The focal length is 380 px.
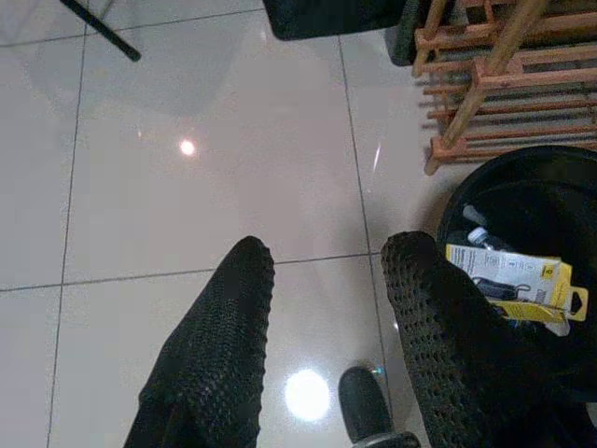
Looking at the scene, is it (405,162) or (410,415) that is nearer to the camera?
(410,415)

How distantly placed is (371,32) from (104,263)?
2.388 feet

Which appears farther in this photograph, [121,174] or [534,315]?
[121,174]

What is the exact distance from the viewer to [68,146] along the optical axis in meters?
0.82

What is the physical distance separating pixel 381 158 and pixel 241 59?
0.38 m

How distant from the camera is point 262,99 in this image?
2.593 ft

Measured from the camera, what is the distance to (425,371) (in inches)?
2.86

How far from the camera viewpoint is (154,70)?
0.84m

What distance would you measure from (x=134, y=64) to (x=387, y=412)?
86.1 cm

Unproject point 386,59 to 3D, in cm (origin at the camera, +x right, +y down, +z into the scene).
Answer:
(18.0, -33.8, 78.2)

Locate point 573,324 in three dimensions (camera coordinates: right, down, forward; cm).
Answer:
(37.7, 13.9, 51.8)

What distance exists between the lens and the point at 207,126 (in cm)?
79.1

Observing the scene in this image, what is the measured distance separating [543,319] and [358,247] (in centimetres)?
29.9

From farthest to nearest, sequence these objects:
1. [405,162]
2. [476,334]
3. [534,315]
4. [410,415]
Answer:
[405,162]
[410,415]
[534,315]
[476,334]

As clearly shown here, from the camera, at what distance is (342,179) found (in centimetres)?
72.6

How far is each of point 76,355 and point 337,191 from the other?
0.59 metres

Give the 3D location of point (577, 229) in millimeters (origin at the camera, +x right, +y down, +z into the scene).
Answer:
(390, 8, 528)

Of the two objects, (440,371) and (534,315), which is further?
(534,315)

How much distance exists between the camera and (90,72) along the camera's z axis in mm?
859

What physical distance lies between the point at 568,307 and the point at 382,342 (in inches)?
10.86

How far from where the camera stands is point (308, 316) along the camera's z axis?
67.4 cm

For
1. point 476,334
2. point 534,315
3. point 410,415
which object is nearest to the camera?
point 476,334

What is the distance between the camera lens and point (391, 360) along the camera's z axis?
63.9 centimetres
